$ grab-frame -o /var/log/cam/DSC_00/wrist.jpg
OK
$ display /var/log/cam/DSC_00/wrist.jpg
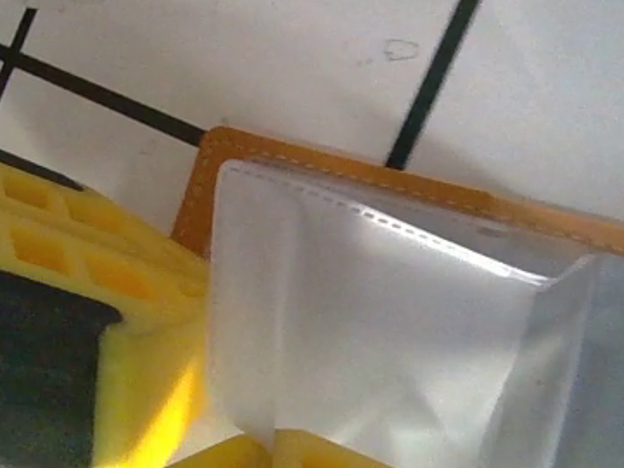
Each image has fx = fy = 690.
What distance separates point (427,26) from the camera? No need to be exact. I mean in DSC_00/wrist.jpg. 127 mm
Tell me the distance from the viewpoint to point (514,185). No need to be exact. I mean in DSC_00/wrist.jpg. 120 mm
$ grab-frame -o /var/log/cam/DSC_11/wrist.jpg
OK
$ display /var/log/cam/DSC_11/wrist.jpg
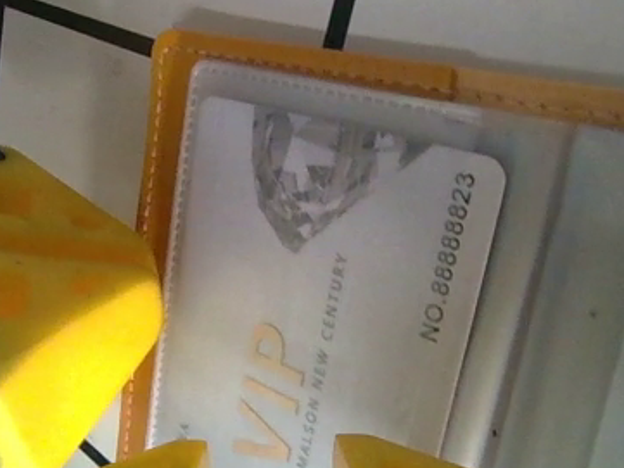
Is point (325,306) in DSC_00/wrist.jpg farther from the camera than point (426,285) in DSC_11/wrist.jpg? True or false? true
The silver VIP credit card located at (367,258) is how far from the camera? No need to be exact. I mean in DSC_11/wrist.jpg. 104 mm
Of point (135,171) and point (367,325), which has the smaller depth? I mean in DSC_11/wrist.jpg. point (367,325)
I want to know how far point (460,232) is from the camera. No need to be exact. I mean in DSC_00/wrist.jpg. 117 mm
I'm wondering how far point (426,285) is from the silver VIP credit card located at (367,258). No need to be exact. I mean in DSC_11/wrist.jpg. 10 mm
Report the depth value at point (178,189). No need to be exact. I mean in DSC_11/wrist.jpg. 126 mm
